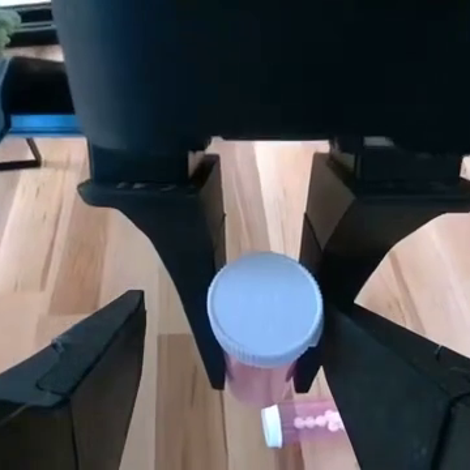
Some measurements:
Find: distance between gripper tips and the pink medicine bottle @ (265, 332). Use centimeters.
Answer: approx. 1.9 centimeters
